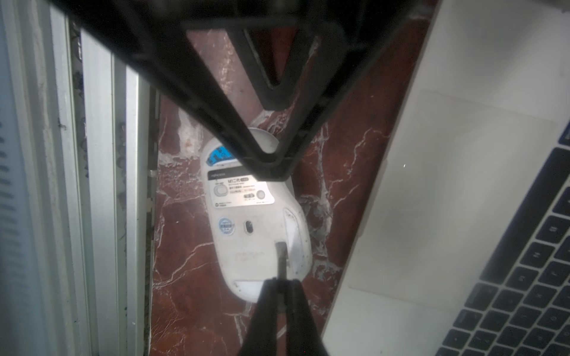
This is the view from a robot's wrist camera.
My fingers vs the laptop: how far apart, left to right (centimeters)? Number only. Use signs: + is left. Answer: -12.8
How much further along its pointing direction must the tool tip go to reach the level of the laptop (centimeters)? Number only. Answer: 3.8
